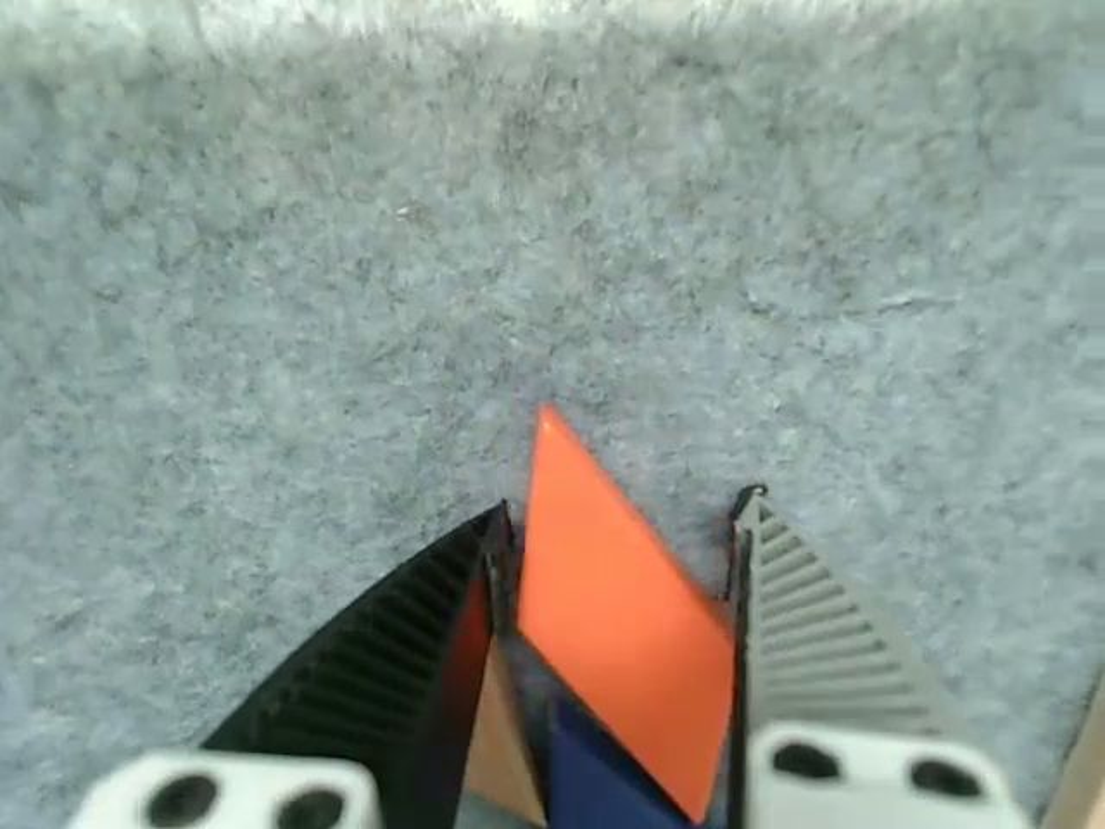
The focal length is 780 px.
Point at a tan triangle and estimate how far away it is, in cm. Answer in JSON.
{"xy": [501, 776], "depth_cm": 12.5}
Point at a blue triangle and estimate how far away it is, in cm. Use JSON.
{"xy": [599, 790], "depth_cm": 12.7}
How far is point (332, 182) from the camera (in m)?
0.103
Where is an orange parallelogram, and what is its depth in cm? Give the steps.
Position in the image: (612, 612)
Edges: (554, 669), (679, 566)
Size in pixels = sqrt((679 - 554)^2 + (669 - 566)^2) = 162 px
Actual size: about 2.5 cm
Distance = focal length * actual size / size in pixels = 780 * 2.5 / 162 = 12.0 cm
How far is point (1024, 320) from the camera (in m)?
0.105
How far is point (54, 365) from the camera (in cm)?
11.2
